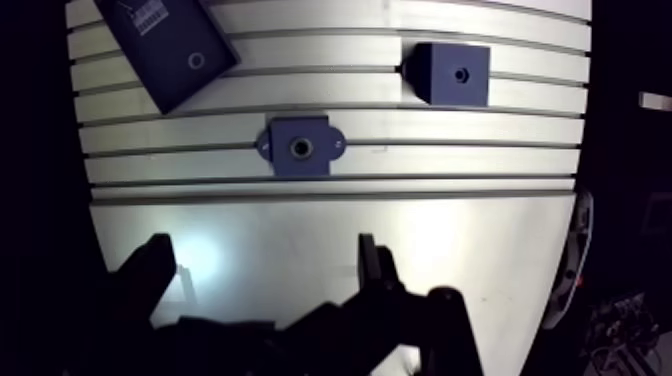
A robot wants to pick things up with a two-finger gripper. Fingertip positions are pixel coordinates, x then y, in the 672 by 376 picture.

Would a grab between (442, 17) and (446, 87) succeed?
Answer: No

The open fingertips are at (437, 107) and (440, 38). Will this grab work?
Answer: Yes

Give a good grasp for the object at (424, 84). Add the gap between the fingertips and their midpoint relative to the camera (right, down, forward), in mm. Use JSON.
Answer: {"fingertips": [[444, 108], [445, 37]], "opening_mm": 90, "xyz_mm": [140, -154, 442]}

